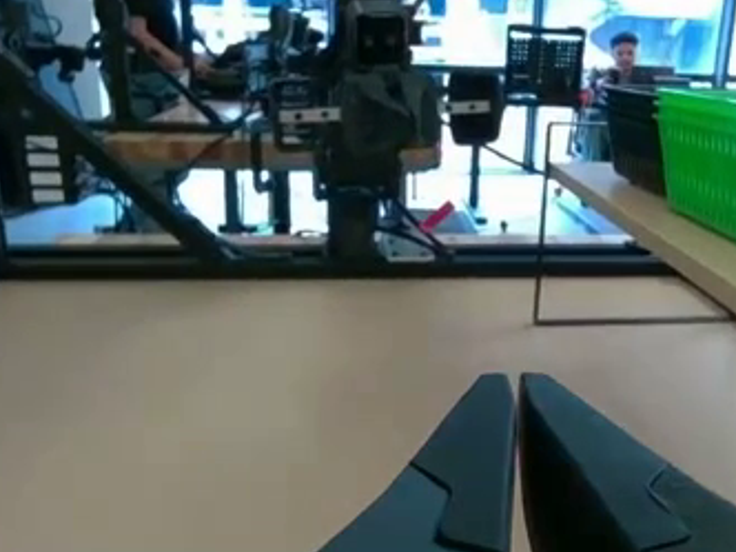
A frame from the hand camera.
[request] Compute the norm of the vector from pixel 668,358 to pixel 717,52. Use centimetres. Round it.
[reply] Around 389 centimeters.
[request] Relative to the camera, is pixel 668,358 nearer than pixel 65,131?
[reply] Yep.
[request] How far does pixel 189,448 lie from the point of view of this shot? Use centimetres. Round it.
[reply] Around 46 centimeters.
[request] Can you tell me whether pixel 446,519 or pixel 422,375 is closer to the camera?
[reply] Pixel 446,519.
[request] Pick the farther one: pixel 455,249 or pixel 717,52.
[reply] Pixel 717,52.
